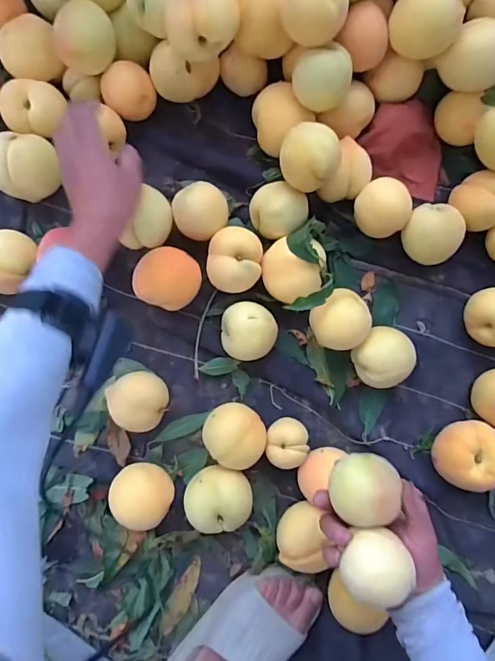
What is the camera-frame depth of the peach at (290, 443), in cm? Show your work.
Edges: (287, 417), (287, 469)
Physical size across the line of sight ≈ 6.5 cm
Apparent size = 469 − 417 = 52 px
Focal length ≈ 420 px
Depth = focal length × physical size ÷ apparent size = 420 × 6.5 ÷ 52 = 52.5 cm
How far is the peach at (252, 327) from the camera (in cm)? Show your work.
Edges: (249, 301), (249, 361)
Physical size across the line of sight ≈ 7.3 cm
Apparent size = 361 − 301 = 60 px
Depth = focal length × physical size ÷ apparent size = 420 × 7.3 ÷ 60 = 51.1 cm
